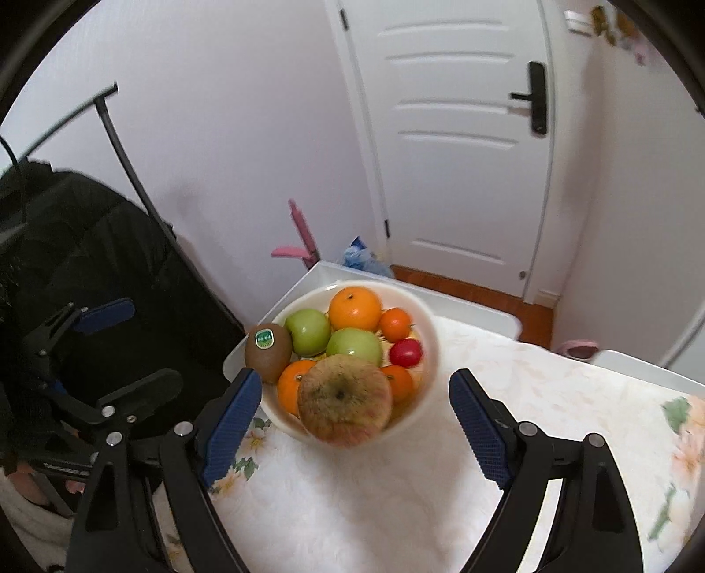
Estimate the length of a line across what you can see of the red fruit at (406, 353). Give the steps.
Real span ≈ 3.4 cm
Edge pixels: (388, 353), (423, 353)
Apparent span = 423 - 388 = 35 px
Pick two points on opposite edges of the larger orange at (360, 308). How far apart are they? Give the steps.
Real span ≈ 5.8 cm
Edge pixels: (329, 308), (382, 309)
Apparent span = √((382 - 329)² + (309 - 308)²) = 53 px
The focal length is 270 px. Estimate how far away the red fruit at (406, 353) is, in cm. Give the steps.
Depth = focal length · real span / apparent span = 270 · 3.4 / 35 = 26.2 cm
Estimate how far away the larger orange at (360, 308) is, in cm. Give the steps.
Depth = focal length · real span / apparent span = 270 · 5.8 / 53 = 29.5 cm
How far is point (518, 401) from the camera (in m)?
0.217
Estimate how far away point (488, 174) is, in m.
0.880
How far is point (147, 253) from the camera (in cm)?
41.2
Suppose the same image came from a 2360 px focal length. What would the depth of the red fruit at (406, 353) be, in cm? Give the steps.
Depth = focal length · real span / apparent span = 2360 · 3.4 / 35 = 229.3 cm
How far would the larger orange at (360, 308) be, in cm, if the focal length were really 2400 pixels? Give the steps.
Depth = focal length · real span / apparent span = 2400 · 5.8 / 53 = 262.6 cm
